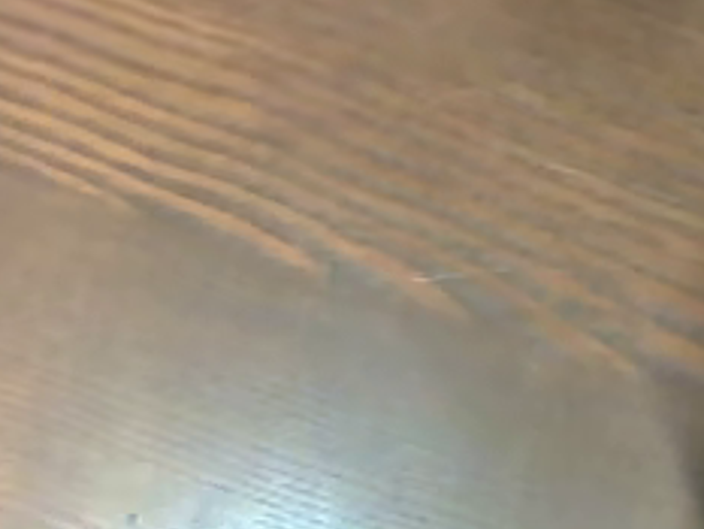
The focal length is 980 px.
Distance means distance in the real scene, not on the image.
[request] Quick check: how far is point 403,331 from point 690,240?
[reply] Approximately 12.2 centimetres.
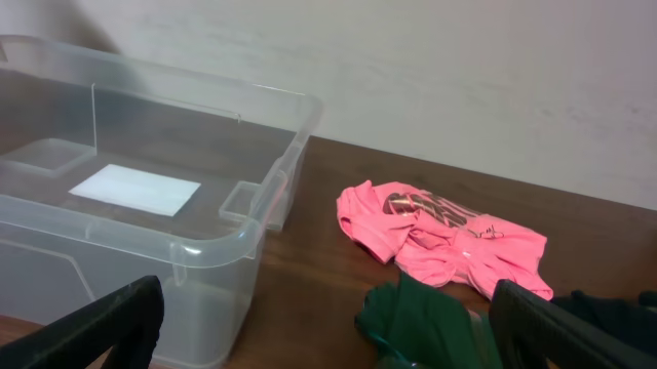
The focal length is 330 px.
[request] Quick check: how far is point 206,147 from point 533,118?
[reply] Approximately 52.6 centimetres.
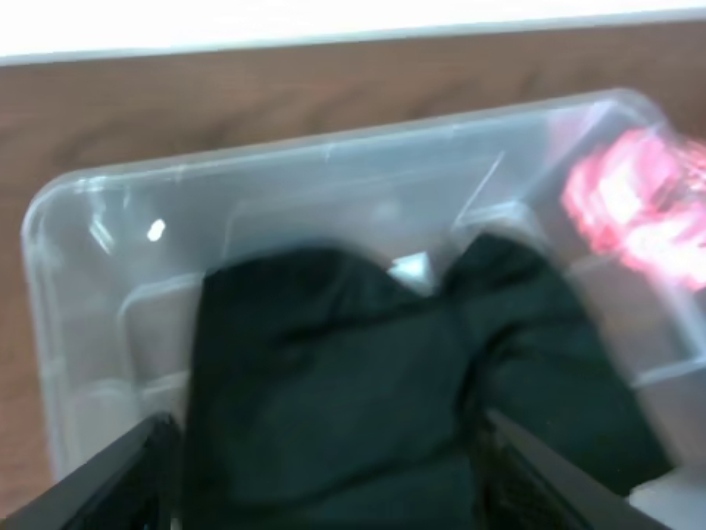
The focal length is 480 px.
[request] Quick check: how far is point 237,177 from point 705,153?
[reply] Approximately 47.9 centimetres.
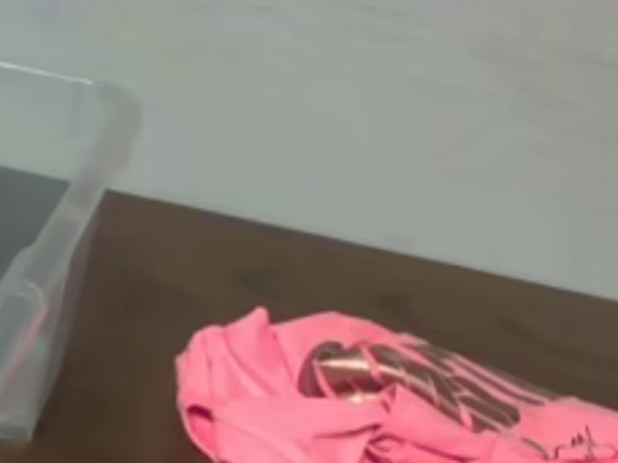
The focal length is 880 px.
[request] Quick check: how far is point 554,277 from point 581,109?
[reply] Approximately 11.9 centimetres.
